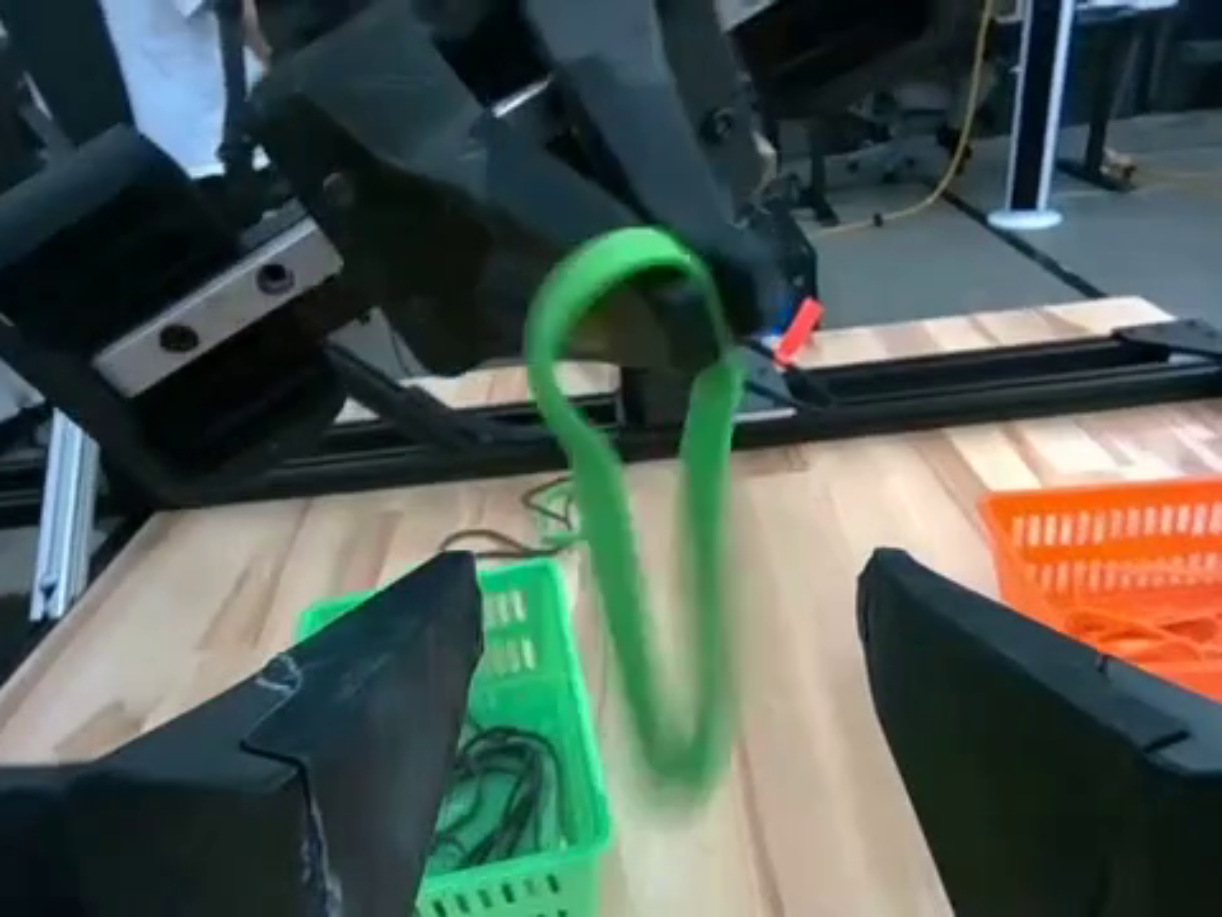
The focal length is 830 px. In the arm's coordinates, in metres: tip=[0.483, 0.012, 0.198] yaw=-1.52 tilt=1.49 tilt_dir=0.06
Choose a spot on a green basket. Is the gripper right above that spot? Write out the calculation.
Green basket: at (525, 696)
Going straight down, the gripper lands at: (685, 592)
Offset right in the image ≈ -0.069 m
Offset up in the image ≈ 0.199 m (measured parallel to the ground, though from here the point appears below the landing spot)
Image right, in the arm's axes = (cos(yaw), sin(yaw)) = (cos(-1.52), sin(-1.52)) = (0.051, -0.999)
Image up, in the arm's axes = (-sin(yaw), cos(yaw)) = (0.999, 0.051)
Move = offset right × image right + offset up × image up = -0.069 × (0.051, -0.999) + 0.199 × (0.999, 0.051) = (0.195, 0.079) m
New position = tip + move = (0.483, 0.012) + (0.195, 0.079) = (0.678, 0.091) m
Distance to move = √(0.195² + 0.079²) = 0.210 m
Lined up (within 0.02 m)? 0.210 ≥ 0.02, so no
